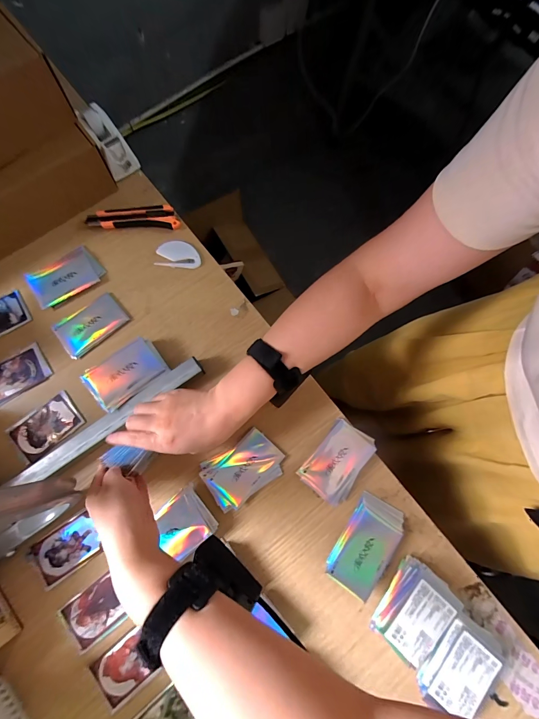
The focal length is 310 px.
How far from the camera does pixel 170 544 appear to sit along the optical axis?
37.7cm

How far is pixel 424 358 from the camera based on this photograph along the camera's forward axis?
54.0cm

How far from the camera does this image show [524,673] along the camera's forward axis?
39.5 cm

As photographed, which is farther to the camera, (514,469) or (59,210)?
(59,210)

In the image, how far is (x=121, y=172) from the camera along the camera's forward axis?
51.6cm

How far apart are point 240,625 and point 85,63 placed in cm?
155.4

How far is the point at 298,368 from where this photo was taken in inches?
14.19

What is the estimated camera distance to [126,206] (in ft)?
1.652

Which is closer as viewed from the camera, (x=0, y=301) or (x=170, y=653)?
(x=170, y=653)

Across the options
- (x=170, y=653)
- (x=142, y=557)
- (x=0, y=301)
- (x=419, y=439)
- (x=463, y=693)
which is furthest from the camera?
(x=419, y=439)

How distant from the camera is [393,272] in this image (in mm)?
305

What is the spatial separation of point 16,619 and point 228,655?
1.161 feet

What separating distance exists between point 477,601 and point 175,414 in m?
0.454

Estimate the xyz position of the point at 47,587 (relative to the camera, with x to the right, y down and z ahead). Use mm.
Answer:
(-280, 287, 371)

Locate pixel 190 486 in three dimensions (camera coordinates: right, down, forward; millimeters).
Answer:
(-109, 172, 410)

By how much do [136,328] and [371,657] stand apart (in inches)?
20.95

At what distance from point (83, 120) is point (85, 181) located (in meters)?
0.109

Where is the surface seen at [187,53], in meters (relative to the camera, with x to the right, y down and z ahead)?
(-0.279, -1.011, 1.033)

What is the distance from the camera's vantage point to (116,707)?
34.7cm

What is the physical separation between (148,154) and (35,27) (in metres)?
0.422

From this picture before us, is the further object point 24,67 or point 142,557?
point 24,67

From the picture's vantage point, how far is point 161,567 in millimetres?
246

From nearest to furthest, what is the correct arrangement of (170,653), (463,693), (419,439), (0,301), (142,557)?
1. (170,653)
2. (142,557)
3. (463,693)
4. (0,301)
5. (419,439)
